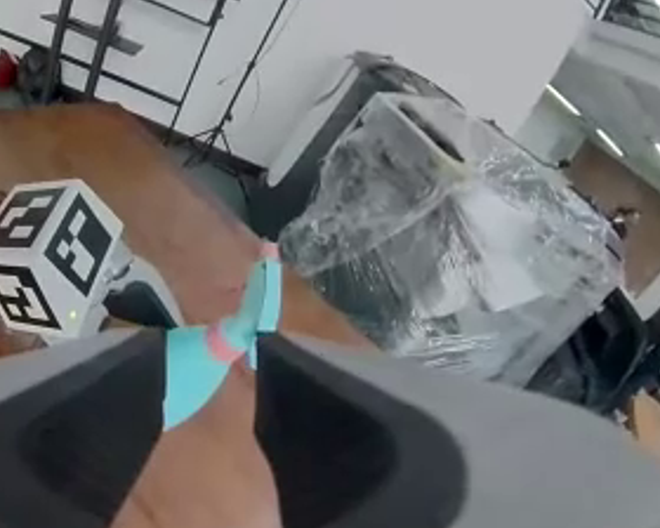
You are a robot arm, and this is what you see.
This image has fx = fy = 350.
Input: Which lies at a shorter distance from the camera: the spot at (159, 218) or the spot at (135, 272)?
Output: the spot at (135, 272)
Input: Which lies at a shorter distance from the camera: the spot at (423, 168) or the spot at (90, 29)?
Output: the spot at (423, 168)
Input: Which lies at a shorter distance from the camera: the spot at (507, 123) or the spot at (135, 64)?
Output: the spot at (135, 64)
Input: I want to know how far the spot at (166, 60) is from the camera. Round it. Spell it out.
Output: one hundred thirty-two centimetres
